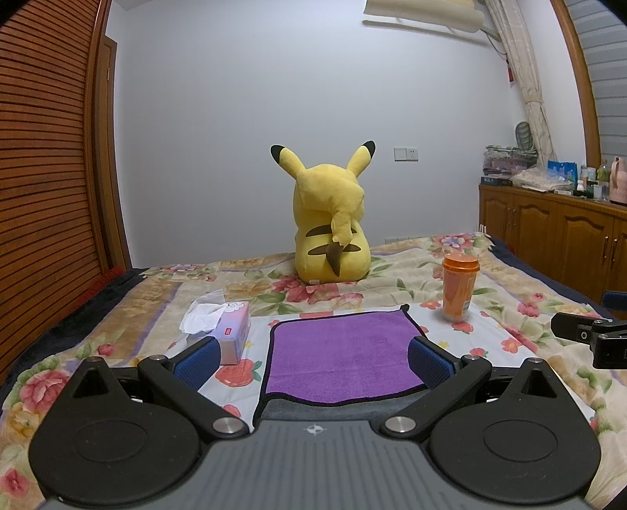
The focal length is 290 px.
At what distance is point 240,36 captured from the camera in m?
1.408

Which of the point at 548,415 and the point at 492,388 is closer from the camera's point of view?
the point at 548,415

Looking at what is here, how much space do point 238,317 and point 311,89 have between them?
1629 mm

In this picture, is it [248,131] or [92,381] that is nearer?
[92,381]

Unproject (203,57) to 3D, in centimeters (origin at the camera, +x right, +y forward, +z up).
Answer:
(-74.3, 143.3, 140.9)

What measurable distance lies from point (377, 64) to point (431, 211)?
1.087 meters

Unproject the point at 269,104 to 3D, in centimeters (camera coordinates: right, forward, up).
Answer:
(-29.3, 159.7, 104.8)

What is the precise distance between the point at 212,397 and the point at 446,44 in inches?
95.52

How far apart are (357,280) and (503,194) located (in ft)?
4.608

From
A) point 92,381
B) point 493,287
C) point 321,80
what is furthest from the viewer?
point 321,80

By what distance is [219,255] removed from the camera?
6.154ft

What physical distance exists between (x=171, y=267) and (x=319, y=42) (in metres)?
1.651

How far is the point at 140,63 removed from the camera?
54.02 inches

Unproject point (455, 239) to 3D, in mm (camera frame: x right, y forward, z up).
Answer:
(600, 1154, 140)

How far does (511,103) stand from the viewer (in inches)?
63.46

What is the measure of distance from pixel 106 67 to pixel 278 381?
7.367 ft

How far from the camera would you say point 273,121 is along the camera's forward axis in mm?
1638

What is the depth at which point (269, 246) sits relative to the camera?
1.889 m

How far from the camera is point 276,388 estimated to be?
0.411 meters

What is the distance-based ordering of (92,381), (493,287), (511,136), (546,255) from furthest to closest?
(511,136), (546,255), (493,287), (92,381)

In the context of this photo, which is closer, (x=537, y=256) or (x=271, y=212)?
(x=537, y=256)

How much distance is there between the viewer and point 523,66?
1.207 meters

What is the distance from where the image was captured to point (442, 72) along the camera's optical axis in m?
1.572
